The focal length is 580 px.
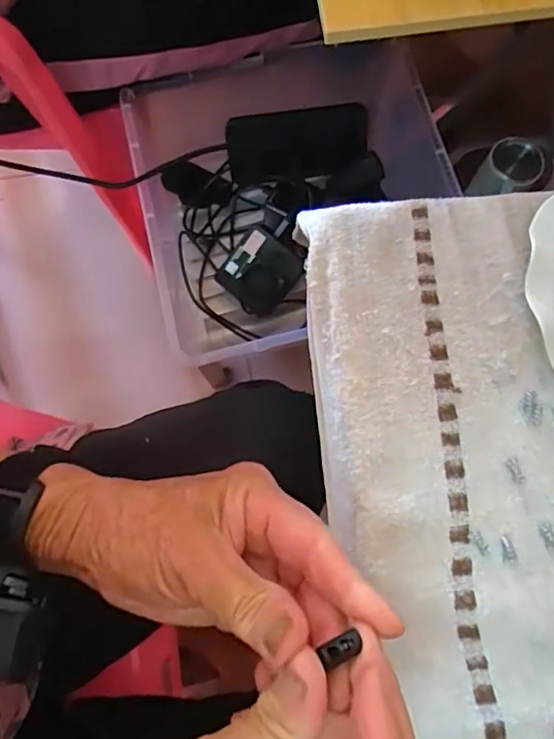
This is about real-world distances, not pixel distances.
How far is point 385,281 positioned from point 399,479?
4.75 inches

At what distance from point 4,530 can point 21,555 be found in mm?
15

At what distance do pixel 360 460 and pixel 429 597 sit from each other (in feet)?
0.266

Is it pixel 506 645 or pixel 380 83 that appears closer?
pixel 506 645

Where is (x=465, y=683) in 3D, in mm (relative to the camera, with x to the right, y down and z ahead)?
(101, 164, 324)

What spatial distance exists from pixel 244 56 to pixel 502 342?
40.1 cm

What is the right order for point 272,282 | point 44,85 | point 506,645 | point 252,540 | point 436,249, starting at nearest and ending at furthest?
1. point 252,540
2. point 506,645
3. point 436,249
4. point 44,85
5. point 272,282

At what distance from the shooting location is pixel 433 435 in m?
0.346

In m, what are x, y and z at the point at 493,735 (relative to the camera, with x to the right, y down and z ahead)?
(0.113, 0.188, 0.319)

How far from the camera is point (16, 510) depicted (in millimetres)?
278

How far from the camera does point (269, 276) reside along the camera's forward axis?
591 millimetres

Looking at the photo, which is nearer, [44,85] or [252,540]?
[252,540]

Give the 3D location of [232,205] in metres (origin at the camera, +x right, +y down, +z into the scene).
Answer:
(-0.053, -0.199, 0.676)

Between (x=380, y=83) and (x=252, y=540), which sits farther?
(x=380, y=83)

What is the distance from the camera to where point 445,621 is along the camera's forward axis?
0.329m

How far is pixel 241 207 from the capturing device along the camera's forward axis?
67.9 cm

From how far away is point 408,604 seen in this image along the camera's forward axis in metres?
0.331

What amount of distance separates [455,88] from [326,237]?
461 mm

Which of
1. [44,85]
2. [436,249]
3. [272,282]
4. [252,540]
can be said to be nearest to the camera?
[252,540]

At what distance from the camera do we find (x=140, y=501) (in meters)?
0.267

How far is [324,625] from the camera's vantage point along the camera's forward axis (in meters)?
0.254

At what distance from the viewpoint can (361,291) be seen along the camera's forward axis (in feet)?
1.176

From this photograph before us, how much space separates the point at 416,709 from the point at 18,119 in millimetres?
588
